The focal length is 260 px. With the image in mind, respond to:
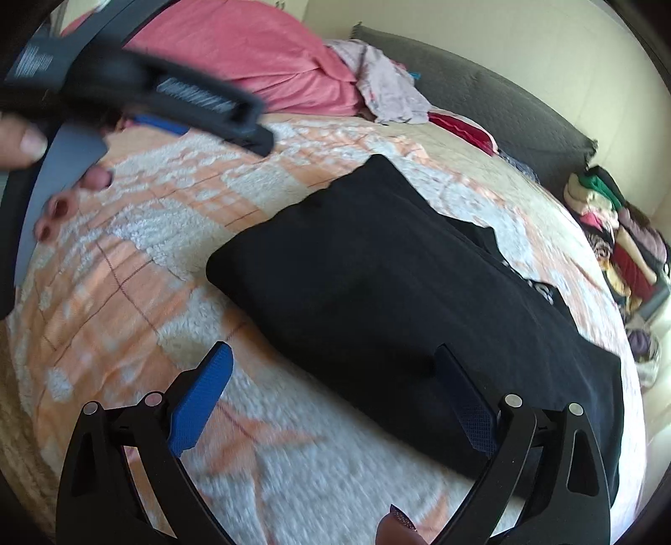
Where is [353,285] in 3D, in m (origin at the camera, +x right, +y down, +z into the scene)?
(0.010, 0.006, 0.138)

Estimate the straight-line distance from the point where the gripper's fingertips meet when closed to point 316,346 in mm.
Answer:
16

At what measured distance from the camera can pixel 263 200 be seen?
0.723 feet

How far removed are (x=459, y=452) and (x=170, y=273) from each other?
0.19 metres

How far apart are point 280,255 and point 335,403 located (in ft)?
0.27

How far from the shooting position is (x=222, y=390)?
3.74 inches

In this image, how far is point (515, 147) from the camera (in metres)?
1.33

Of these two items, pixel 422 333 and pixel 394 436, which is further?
pixel 422 333

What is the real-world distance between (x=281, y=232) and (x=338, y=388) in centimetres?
9.5

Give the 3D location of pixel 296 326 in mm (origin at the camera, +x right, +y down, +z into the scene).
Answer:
(-18, 24, 119)

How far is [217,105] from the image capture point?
0.221 ft

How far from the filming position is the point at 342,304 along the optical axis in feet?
0.43

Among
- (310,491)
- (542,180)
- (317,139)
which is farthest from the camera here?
(542,180)

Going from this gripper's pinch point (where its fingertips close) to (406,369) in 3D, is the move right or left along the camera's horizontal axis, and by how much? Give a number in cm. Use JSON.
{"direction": "right", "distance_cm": 3.3}

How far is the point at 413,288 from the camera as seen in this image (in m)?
0.15

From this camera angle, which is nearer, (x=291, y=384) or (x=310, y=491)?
(x=310, y=491)

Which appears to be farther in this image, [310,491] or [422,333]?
[422,333]

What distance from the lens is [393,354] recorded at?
0.12 meters

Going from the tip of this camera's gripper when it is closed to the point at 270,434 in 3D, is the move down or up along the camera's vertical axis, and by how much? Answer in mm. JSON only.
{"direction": "down", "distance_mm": 36}

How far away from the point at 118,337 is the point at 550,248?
2.212 feet

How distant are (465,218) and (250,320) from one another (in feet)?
1.03

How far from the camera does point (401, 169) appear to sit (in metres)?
0.38

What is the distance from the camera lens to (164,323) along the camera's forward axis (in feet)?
0.38

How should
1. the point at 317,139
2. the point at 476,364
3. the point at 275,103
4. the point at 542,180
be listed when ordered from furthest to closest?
the point at 542,180 > the point at 275,103 > the point at 317,139 > the point at 476,364

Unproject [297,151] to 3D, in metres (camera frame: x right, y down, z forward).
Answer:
(-0.047, -0.158, 0.303)

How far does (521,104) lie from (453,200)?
1.80 m

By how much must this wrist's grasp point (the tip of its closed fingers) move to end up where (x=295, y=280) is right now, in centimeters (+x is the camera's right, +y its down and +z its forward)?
(-2.1, -3.4, 0.4)
